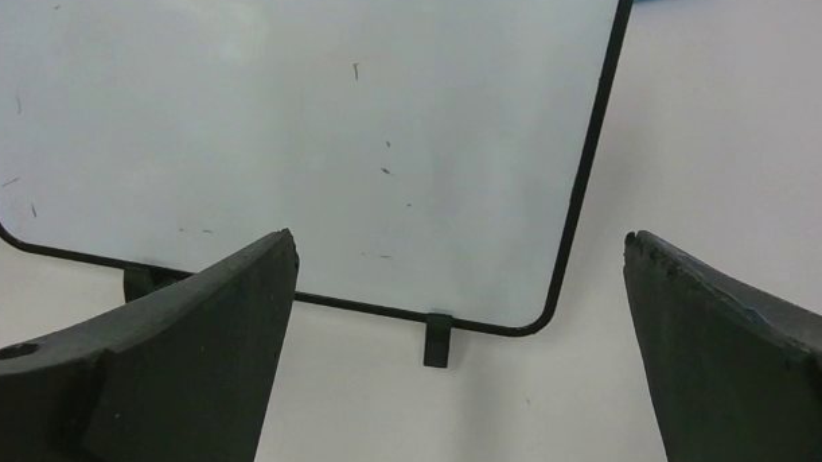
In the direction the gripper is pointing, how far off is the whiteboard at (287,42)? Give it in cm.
In the pointing direction, the distance still to close between the jaws and the whiteboard at (287,42) is 12.0 cm.

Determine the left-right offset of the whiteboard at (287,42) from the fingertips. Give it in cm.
Relative to the jaws, the side-to-side position of the whiteboard at (287,42) is 7.4 cm left.

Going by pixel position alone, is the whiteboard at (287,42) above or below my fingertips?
The whiteboard at (287,42) appears above the fingertips in the photo.

